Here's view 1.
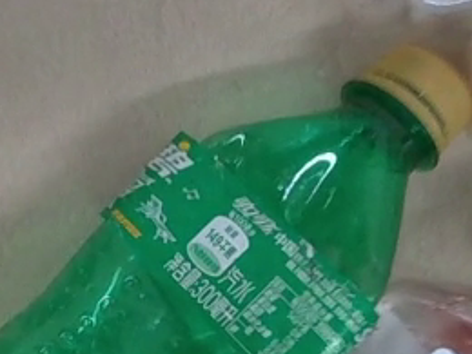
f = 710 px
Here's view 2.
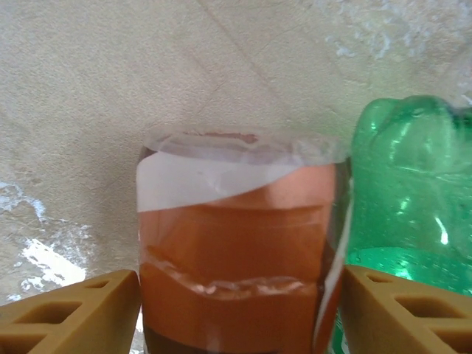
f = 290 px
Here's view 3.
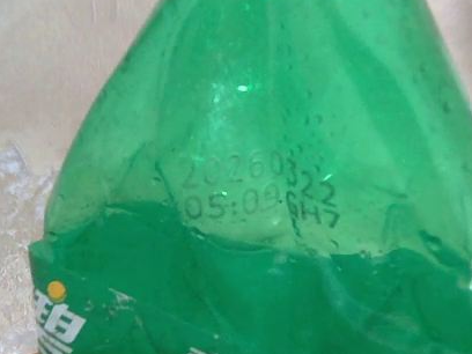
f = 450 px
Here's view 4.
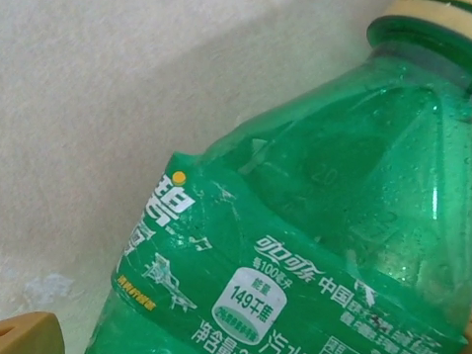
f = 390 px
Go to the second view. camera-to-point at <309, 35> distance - 0.123 meters
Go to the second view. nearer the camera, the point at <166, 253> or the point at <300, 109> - the point at <166, 253>
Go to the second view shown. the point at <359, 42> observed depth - 0.129 meters
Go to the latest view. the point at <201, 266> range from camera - 0.067 meters
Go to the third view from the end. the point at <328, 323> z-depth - 0.072 meters
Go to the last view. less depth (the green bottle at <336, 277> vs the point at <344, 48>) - the green bottle at <336, 277>
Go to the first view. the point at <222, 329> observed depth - 0.166 meters
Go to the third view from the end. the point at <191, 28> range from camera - 0.111 meters
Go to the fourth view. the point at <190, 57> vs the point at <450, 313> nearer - the point at <450, 313>
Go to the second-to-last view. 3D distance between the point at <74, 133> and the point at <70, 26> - 0.045 meters
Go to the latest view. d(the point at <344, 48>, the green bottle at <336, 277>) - 0.057 meters
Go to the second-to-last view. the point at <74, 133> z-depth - 0.196 meters
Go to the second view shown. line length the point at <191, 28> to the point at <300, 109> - 0.055 meters
